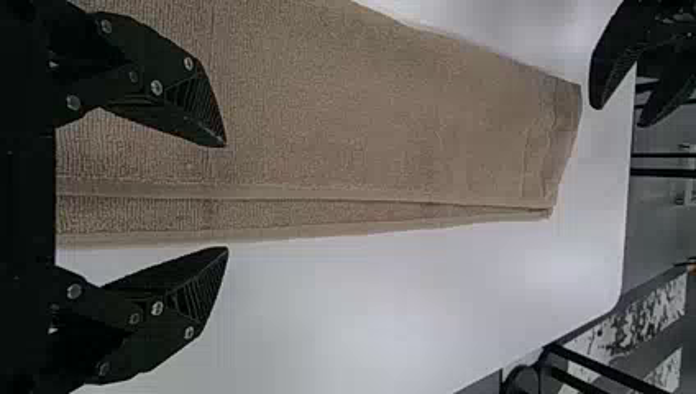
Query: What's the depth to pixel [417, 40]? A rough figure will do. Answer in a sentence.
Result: The estimated depth of pixel [417, 40] from the camera is 30 cm.
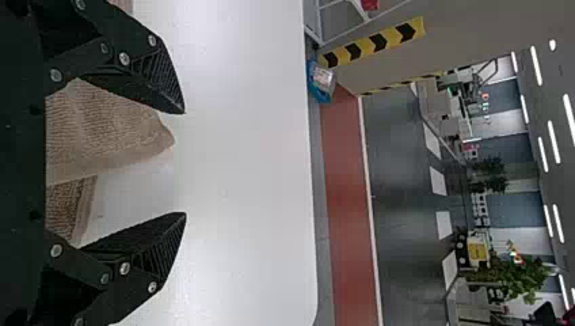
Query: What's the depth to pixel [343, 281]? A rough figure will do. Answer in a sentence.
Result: The estimated depth of pixel [343, 281] from the camera is 221 cm.
